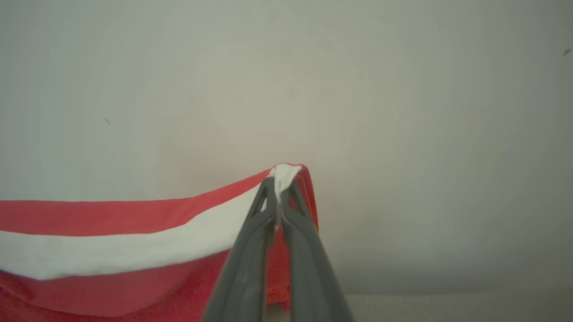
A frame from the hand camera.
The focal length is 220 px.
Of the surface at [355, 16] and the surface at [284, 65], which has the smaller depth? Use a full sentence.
Between the surface at [355, 16] and the surface at [284, 65], the lens is nearest to the surface at [355, 16].
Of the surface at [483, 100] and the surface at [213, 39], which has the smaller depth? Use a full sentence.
Between the surface at [483, 100] and the surface at [213, 39], the lens is nearest to the surface at [483, 100].
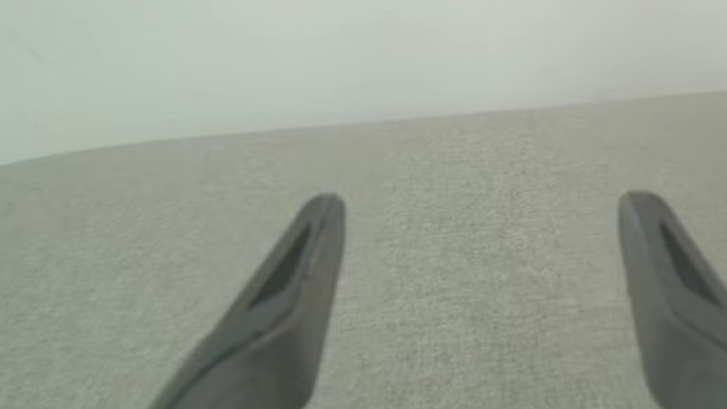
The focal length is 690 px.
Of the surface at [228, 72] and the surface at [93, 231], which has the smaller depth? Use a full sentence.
Between the surface at [228, 72] and the surface at [93, 231], the lens is nearest to the surface at [93, 231].
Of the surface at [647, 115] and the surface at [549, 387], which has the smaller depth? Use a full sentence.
Between the surface at [647, 115] and the surface at [549, 387], the lens is nearest to the surface at [549, 387].
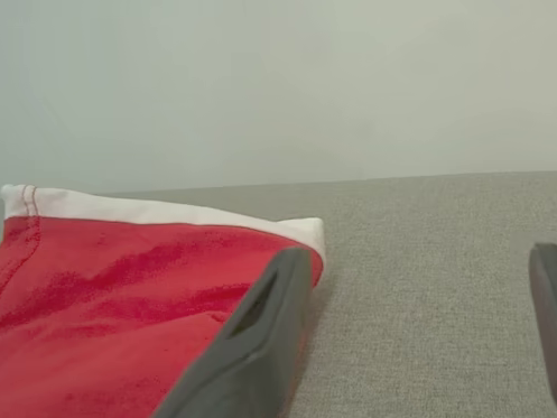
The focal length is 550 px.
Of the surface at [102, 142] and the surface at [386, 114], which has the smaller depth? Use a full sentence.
Between the surface at [102, 142] and the surface at [386, 114], the lens is nearest to the surface at [386, 114].
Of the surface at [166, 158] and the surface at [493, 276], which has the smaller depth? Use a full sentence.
Between the surface at [166, 158] and the surface at [493, 276], the lens is nearest to the surface at [493, 276].
